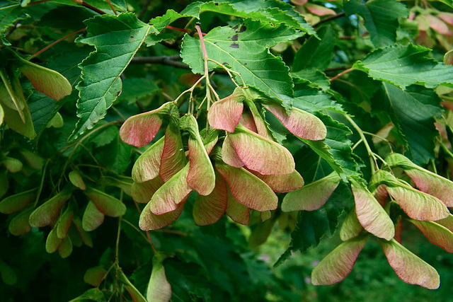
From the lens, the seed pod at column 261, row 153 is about 0.21 meters away.
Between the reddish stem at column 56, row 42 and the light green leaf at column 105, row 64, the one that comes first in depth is the light green leaf.
